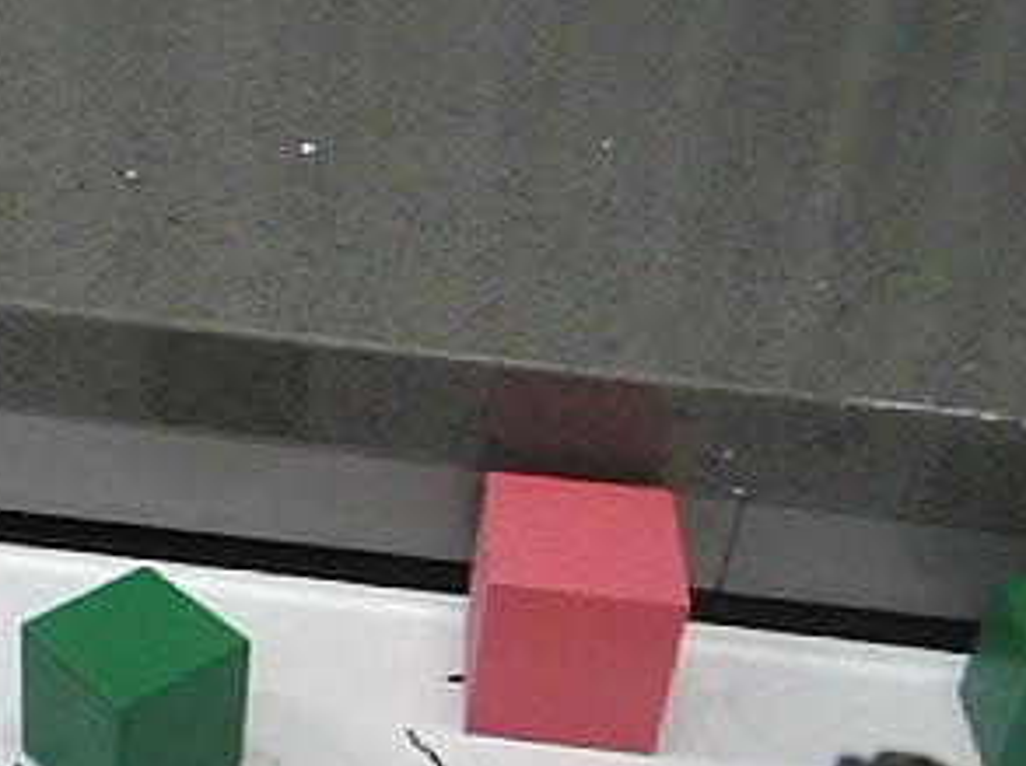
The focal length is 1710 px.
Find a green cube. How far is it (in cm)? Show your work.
Pixel: (134, 676)
Edges: (32, 754), (237, 633)
Apparent size = √((237 − 32)² + (754 − 633)²) = 238 px
True size ≈ 7.2 cm
Distance from the camera = focal length × true size ÷ apparent size = 1710 × 7.2 ÷ 238 = 51.7 cm
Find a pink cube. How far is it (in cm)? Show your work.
Pixel: (579, 599)
Edges: (564, 744), (591, 483)
Apparent size = √((591 − 564)² + (744 − 483)²) = 262 px
True size ≈ 8.3 cm
Distance from the camera = focal length × true size ÷ apparent size = 1710 × 8.3 ÷ 262 = 54.2 cm
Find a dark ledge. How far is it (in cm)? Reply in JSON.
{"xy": [954, 239], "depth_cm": 64.1}
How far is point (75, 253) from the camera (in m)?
0.588
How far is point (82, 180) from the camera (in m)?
0.638
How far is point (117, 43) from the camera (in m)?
0.757
